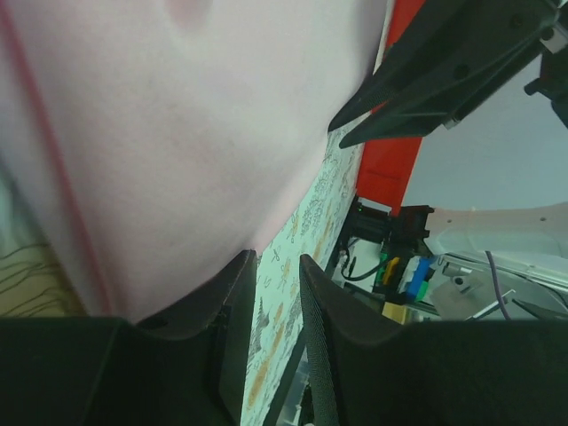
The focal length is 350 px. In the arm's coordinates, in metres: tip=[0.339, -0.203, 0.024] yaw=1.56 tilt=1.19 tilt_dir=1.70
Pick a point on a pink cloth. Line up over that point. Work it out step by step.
Pink cloth: at (188, 110)
Going straight down, the gripper lands at: (247, 249)
Error right in the picture ≈ -0.024 m
Error up in the picture ≈ 0.076 m
Picture right, in the arm's axes = (cos(yaw), sin(yaw)) = (cos(1.56), sin(1.56)) = (0.011, 1.000)
Picture up, in the arm's axes = (-sin(yaw), cos(yaw)) = (-1.000, 0.011)
Move = error right · picture right + error up · picture up = -0.024 · (0.011, 1.000) + 0.076 · (-1.000, 0.011) = (-0.076, -0.023) m
Goal = tip + move = (0.339, -0.203) + (-0.076, -0.023) = (0.263, -0.226) m
Distance to move = √((-0.076)² + (-0.023)²) = 0.079 m
Lined up before moving (within 0.02 m)? 0.079 ≥ 0.02, so no
